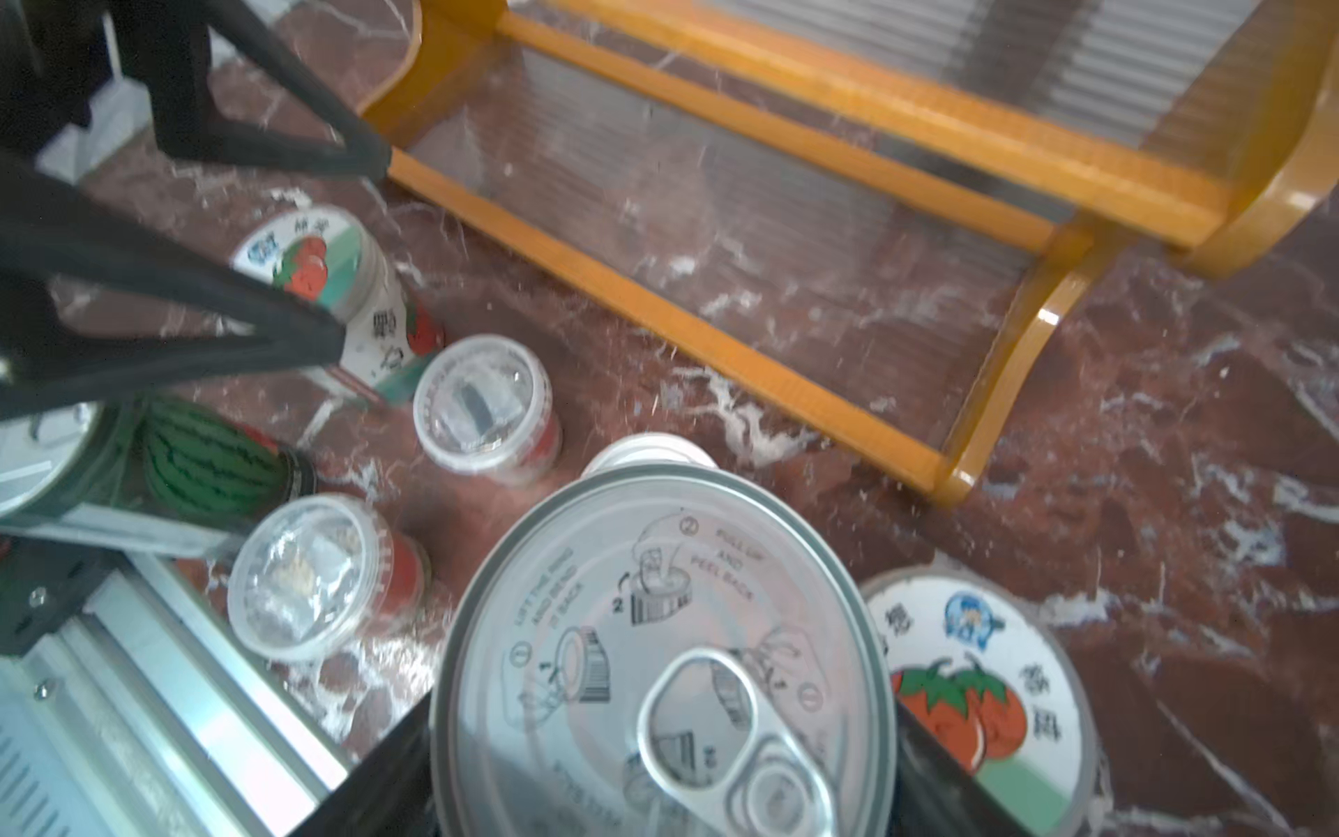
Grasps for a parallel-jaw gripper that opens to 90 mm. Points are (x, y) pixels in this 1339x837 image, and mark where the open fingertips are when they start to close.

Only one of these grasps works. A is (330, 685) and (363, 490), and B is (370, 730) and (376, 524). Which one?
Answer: A

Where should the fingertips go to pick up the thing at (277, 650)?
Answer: [[319, 683], [379, 488]]

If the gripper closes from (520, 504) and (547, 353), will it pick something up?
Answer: Yes

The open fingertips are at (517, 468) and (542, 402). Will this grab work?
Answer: No

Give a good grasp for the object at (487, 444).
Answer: [[442, 487], [560, 366]]

